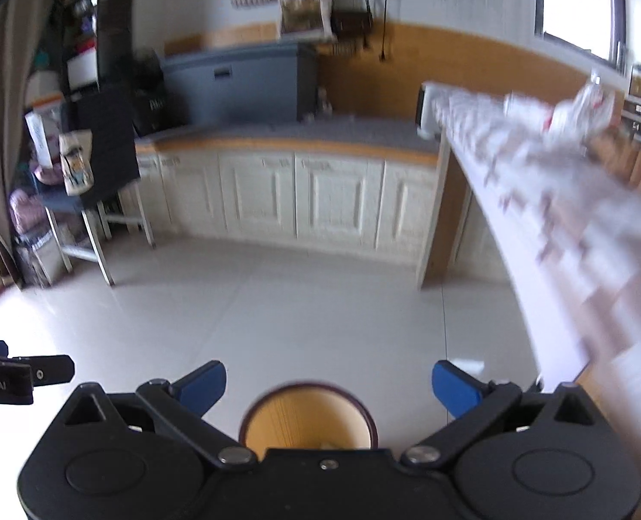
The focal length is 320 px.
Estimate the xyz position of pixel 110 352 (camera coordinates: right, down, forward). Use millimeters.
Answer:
(-747, 311, 923)

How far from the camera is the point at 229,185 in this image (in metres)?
1.34

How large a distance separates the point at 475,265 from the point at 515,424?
4.337 feet

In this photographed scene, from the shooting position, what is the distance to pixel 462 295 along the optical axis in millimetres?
1181

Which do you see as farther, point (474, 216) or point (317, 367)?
point (474, 216)

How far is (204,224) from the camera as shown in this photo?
1.51 metres

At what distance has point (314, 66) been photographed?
4.483 ft

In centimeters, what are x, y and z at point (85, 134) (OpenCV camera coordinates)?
(-86.3, -48.1, 87.8)

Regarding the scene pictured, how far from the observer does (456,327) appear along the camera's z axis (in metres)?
1.04

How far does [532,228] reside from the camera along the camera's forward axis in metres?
0.19

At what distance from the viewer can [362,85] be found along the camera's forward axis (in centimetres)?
146.3

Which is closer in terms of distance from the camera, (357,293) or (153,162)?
(357,293)

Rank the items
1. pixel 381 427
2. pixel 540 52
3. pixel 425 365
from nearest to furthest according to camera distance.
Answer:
pixel 381 427 → pixel 425 365 → pixel 540 52

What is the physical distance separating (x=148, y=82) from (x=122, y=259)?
0.91m

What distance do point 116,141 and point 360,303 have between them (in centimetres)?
119.8

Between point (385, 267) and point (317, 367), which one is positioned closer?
point (317, 367)

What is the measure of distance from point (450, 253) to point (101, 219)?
1780 mm

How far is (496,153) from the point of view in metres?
0.27

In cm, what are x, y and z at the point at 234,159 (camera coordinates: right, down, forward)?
(-35.7, -42.1, 126.3)

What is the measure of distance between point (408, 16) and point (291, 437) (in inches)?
70.58

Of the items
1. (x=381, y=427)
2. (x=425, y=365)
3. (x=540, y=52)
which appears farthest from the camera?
(x=540, y=52)

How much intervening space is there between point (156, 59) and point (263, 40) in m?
0.59

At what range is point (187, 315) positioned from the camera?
109.3 cm
